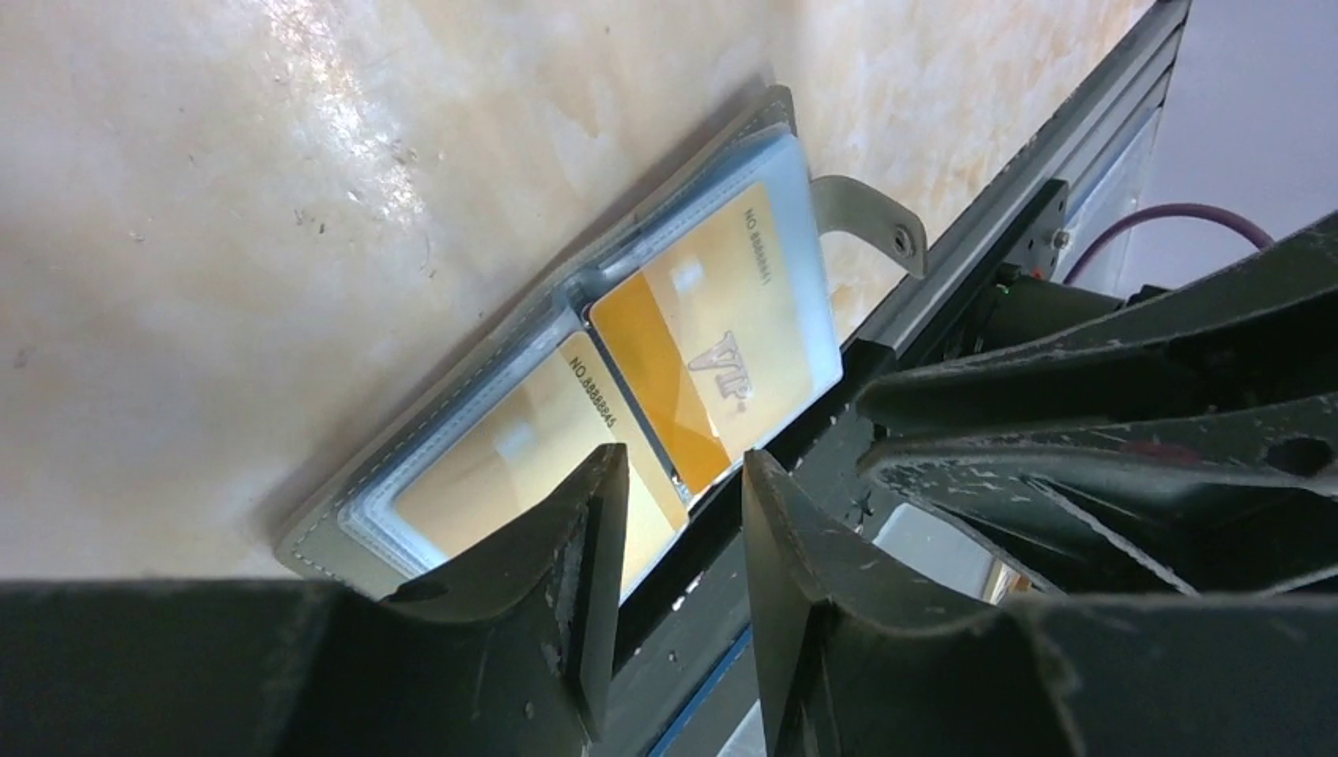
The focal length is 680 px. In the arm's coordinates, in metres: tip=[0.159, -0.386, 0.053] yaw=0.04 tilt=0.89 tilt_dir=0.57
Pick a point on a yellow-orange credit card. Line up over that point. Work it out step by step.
Yellow-orange credit card: at (564, 413)
Spot straight below the gripper: (597, 423)
Error right in the picture ~ -0.010 m
Error up in the picture ~ 0.006 m
Picture right, in the arm's axes = (cos(yaw), sin(yaw)) = (cos(0.04), sin(0.04)) = (0.999, 0.040)
Picture up, in the arm's axes = (-sin(yaw), cos(yaw)) = (-0.040, 0.999)
Move = error right * picture right + error up * picture up = -0.010 * (0.999, 0.040) + 0.006 * (-0.040, 0.999) = (-0.010, 0.006) m
Target = tip + move = (0.159, -0.386) + (-0.010, 0.006) = (0.149, -0.380) m
Length of the move = sqrt((-0.010)**2 + 0.006**2) = 0.012 m
Lined up before moving (within 0.02 m)? 0.012 < 0.02, so yes
